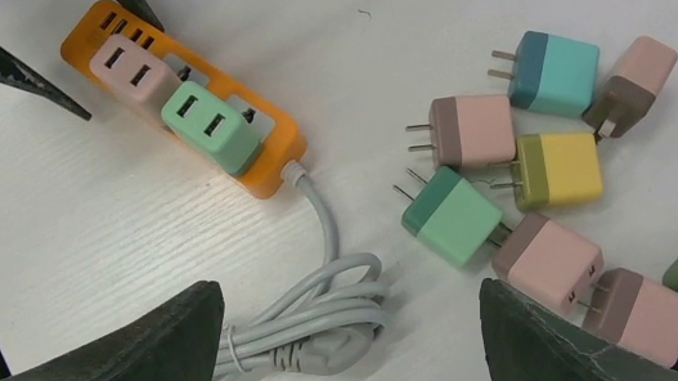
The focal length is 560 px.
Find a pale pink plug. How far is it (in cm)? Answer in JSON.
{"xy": [547, 260], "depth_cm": 29.8}
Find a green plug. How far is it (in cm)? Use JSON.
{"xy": [210, 125], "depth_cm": 27.6}
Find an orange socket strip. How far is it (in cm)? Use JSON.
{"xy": [286, 144], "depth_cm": 31.6}
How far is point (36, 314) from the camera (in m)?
0.342
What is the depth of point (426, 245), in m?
0.336
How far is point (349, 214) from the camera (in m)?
0.343
